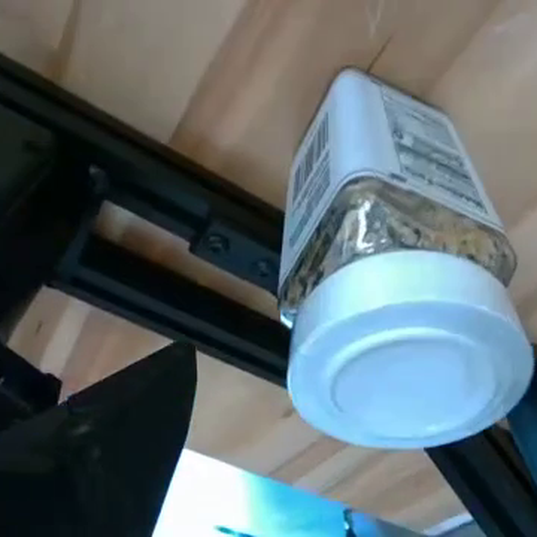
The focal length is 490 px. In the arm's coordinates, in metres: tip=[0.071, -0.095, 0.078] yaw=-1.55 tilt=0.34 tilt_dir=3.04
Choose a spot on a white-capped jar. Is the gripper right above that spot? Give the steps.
White-capped jar: at (390, 284)
Spot straight below the gripper: (340, 356)
Offset right in the picture ≈ 0.007 m
Offset up in the picture ≈ 0.031 m
Picture right, in the arm's axes = (cos(yaw), sin(yaw)) = (cos(-1.55), sin(-1.55)) = (0.021, -1.000)
Picture up, in the arm's axes = (-sin(yaw), cos(yaw)) = (1.000, 0.021)
Move = offset right × picture right + offset up × picture up = 0.007 × (0.021, -1.000) + 0.031 × (1.000, 0.021) = (0.031, -0.006) m
New position = tip + move = (0.071, -0.095) + (0.031, -0.006) = (0.102, -0.101) m
Distance to move = √(0.031² + (-0.006)²) = 0.032 m
Lined up (within 0.02 m)? 0.032 ≥ 0.02, so no
